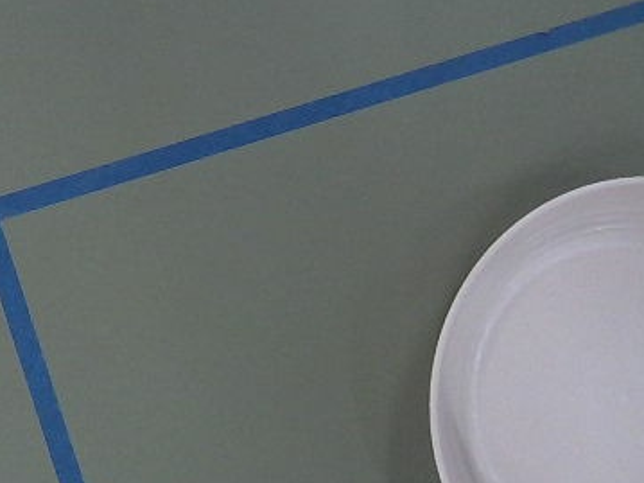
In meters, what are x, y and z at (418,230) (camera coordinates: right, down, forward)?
(0.044, -0.005, 0.383)

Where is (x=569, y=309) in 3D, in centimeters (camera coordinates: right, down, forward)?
(11.3, 3.1, 38.5)

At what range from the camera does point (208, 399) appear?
0.366 meters

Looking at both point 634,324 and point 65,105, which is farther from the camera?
point 634,324

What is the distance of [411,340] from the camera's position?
380 mm

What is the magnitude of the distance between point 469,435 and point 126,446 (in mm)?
152

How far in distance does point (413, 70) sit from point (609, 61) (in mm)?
94

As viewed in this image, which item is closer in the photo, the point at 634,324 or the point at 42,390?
the point at 42,390

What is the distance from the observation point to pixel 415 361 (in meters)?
0.380

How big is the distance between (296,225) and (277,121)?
4.8 cm

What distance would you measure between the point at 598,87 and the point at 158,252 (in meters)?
0.219

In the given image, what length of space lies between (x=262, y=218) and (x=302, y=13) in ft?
0.311

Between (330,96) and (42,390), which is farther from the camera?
(330,96)

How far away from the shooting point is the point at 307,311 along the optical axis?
37.4cm

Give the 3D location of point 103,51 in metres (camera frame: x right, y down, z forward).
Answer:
(-0.097, -0.084, 0.365)

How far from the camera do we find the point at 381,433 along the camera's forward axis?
0.376 meters

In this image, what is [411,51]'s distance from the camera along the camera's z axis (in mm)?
386

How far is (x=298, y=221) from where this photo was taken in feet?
1.230

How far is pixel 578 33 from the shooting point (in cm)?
39.8

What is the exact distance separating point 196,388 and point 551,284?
0.167 meters

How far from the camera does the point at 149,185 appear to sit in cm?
36.6
